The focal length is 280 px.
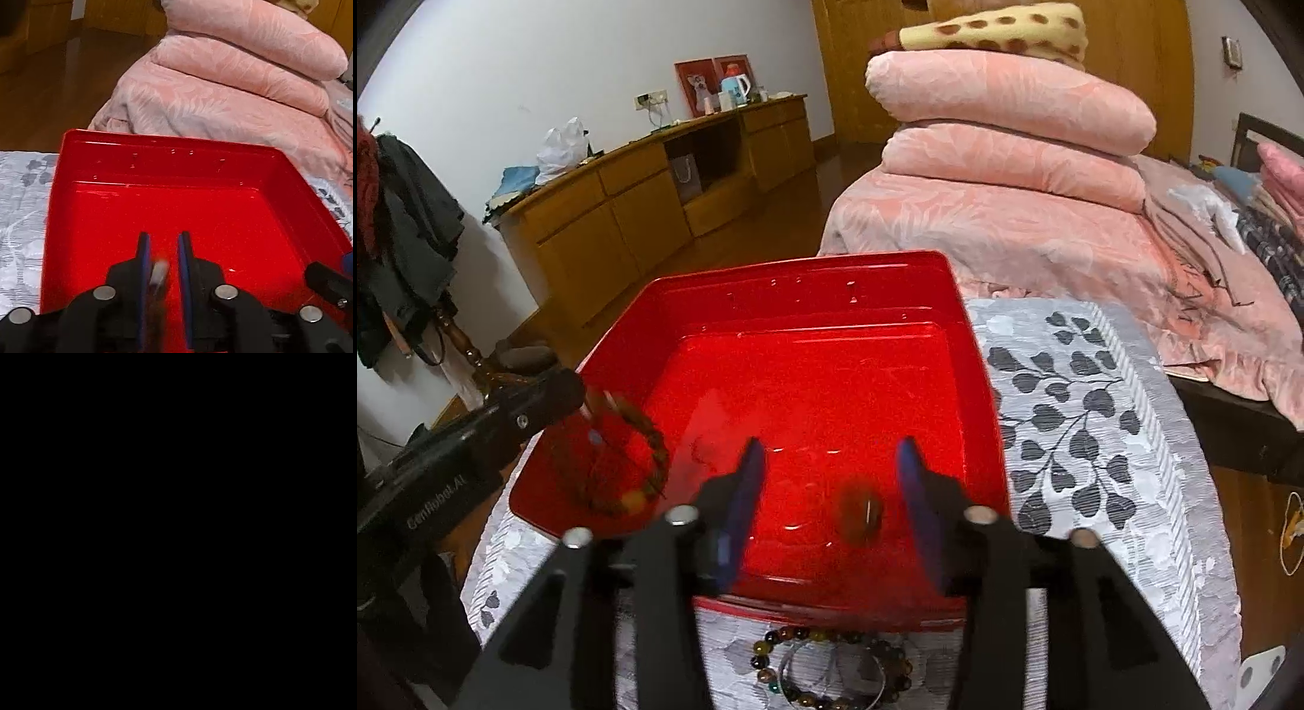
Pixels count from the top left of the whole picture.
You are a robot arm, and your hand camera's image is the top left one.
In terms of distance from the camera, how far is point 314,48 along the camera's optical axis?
0.73m

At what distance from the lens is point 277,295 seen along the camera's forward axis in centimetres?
23.6

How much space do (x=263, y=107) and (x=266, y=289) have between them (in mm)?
668

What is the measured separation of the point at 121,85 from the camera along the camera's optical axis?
71.1cm

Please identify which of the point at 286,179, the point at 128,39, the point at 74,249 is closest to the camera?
the point at 74,249

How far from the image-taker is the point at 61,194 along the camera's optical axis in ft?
0.71

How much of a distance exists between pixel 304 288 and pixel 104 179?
0.799 feet

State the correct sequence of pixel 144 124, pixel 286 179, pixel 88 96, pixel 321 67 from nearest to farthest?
1. pixel 286 179
2. pixel 144 124
3. pixel 321 67
4. pixel 88 96

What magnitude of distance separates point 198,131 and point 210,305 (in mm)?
646

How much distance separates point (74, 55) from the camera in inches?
84.09

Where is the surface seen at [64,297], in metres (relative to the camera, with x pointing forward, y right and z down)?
(0.181, -0.083, 0.092)

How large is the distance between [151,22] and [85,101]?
2.34 meters

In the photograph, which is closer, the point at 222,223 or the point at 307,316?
the point at 307,316

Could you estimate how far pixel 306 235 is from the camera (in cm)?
27.3

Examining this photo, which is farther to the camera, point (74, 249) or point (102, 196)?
point (102, 196)

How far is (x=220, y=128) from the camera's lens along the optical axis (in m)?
0.70

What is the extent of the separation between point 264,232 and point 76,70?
1979mm

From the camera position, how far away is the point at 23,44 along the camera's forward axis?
1635mm

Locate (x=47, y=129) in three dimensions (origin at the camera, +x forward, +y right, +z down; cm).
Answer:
(120.4, -61.7, -22.3)

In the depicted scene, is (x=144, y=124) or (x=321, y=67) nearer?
(x=144, y=124)

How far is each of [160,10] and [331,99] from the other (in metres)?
2.93

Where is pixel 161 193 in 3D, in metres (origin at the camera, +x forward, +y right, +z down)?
(0.311, -0.017, 0.019)

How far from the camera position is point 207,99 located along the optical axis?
738 mm
